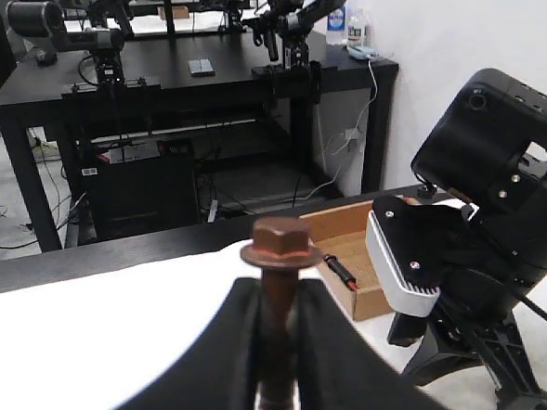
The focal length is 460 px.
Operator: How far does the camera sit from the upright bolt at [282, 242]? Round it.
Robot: It's 4 inches away.
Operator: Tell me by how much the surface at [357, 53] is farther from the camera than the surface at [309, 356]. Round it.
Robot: I'd say 56 inches.
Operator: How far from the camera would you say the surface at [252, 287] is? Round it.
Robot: The camera is 4 inches from the surface at [252, 287].
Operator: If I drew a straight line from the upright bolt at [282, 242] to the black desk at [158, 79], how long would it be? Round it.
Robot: Around 52 inches, point to point.
